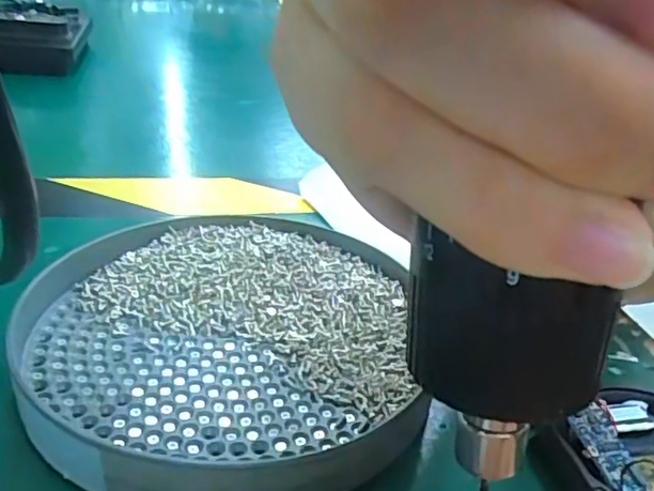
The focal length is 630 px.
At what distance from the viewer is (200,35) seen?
1090mm

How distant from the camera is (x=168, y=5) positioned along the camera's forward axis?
1.036m

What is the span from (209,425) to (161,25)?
1027 millimetres

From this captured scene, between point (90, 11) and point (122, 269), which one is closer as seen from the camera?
point (122, 269)

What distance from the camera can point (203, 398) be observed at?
0.529 ft

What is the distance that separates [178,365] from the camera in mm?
172

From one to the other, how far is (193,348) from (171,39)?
1.005m

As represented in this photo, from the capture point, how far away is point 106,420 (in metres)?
0.152

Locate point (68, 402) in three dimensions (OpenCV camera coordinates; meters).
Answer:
(-0.063, 0.038, 0.156)

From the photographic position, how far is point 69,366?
0.549 feet

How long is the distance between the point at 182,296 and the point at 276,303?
28mm

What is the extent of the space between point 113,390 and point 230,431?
0.033m

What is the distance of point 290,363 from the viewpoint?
0.174 metres

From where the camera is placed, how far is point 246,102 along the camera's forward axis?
119.0 cm

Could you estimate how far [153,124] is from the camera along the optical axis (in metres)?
1.187

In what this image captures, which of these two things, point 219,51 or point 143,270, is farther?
point 219,51

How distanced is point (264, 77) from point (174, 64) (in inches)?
6.18

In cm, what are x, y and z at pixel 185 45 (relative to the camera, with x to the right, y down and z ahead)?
(-24.0, -34.1, 110.0)

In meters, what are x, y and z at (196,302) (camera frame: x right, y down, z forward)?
(-0.039, 0.017, 0.192)

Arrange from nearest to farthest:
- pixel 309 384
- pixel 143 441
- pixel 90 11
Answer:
pixel 143 441 < pixel 309 384 < pixel 90 11

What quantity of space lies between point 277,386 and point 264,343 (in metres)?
0.018

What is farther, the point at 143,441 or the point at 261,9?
the point at 261,9

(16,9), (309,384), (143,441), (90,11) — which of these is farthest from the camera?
(90,11)
